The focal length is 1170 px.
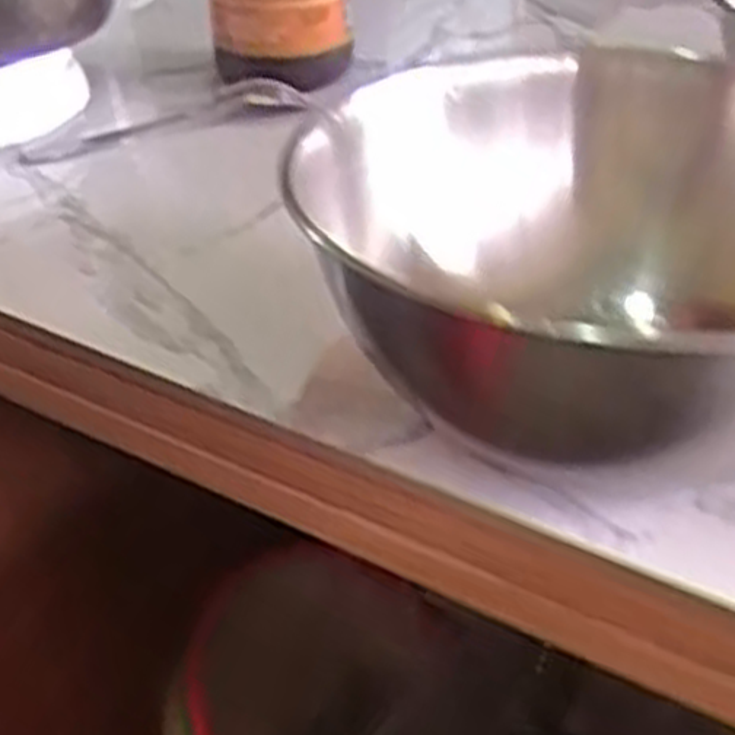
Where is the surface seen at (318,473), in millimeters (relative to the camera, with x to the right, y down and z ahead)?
(-17, 38, 411)

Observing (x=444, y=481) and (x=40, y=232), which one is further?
(x=40, y=232)

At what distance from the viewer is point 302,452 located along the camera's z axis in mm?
410

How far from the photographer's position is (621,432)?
1.082 ft

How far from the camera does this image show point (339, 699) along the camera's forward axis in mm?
870

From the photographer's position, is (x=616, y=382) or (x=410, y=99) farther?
(x=410, y=99)

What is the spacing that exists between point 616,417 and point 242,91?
396 mm

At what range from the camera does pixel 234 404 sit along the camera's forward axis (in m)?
0.421

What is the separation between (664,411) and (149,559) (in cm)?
45.9

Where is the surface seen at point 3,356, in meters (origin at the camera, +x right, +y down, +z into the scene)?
(-0.153, -0.004, 0.494)

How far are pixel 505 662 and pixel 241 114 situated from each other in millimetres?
396

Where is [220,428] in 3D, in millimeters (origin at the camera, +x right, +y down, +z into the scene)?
(-54, 23, 430)

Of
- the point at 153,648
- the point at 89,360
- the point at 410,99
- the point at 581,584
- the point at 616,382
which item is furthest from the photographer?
the point at 153,648

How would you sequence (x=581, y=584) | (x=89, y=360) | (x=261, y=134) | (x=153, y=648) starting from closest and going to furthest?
(x=581, y=584) → (x=89, y=360) → (x=261, y=134) → (x=153, y=648)

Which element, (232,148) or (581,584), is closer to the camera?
(581,584)

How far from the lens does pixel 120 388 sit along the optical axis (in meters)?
0.458

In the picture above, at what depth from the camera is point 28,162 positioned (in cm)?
60.7

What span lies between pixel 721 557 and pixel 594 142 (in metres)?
0.171

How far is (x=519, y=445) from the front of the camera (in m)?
0.354

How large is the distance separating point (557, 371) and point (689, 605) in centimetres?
8.1

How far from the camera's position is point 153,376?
443 mm

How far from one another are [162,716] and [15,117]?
38.8 cm

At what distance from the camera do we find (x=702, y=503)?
1.210 ft
